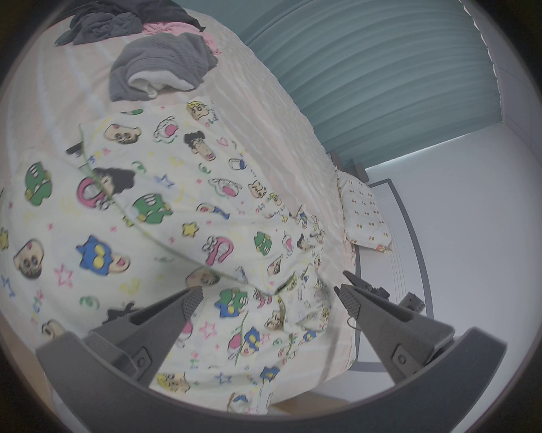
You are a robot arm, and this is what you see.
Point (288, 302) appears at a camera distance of 279mm.
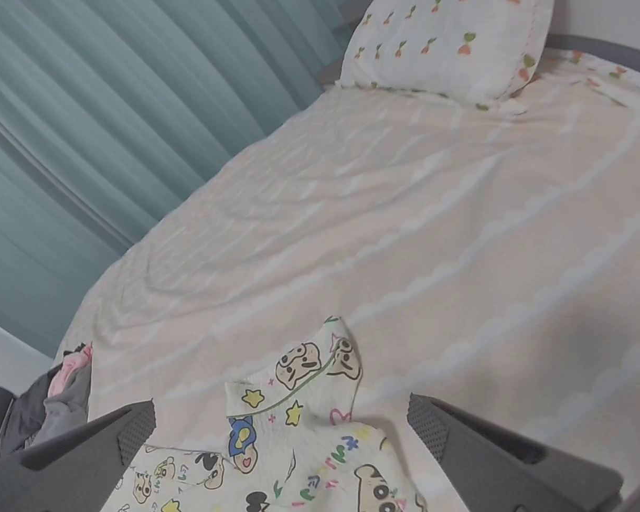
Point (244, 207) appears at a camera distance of 609mm.
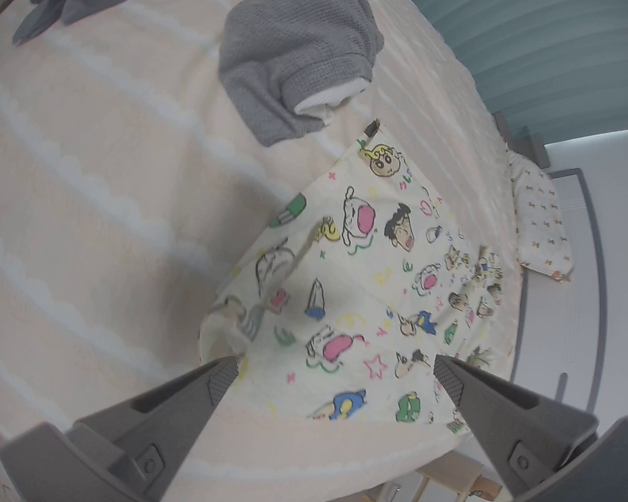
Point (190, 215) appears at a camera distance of 130mm.
